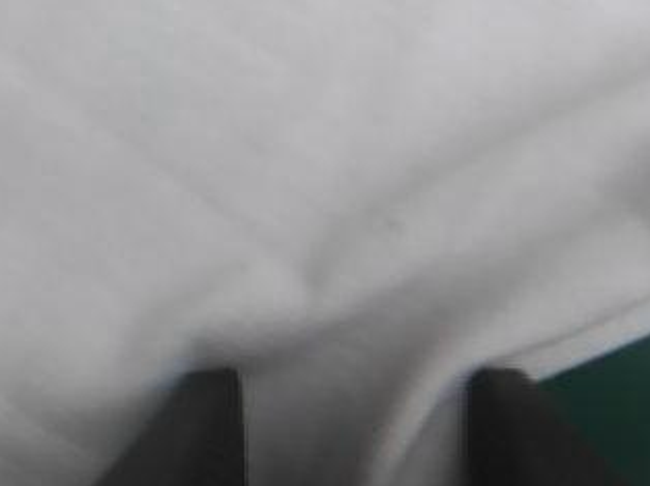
How far is the spot at <52, 9> from me, looking through this camera? -> 12 cm
What is the depth value of the spot at <145, 176>? -> 12 cm
Distance of the spot at <539, 286> from the lens? -> 11 cm
Depth to the spot at <121, 118>, please. -> 12 cm
Are the camera and the spot at <127, 226> separated by more than 24 cm? -> No
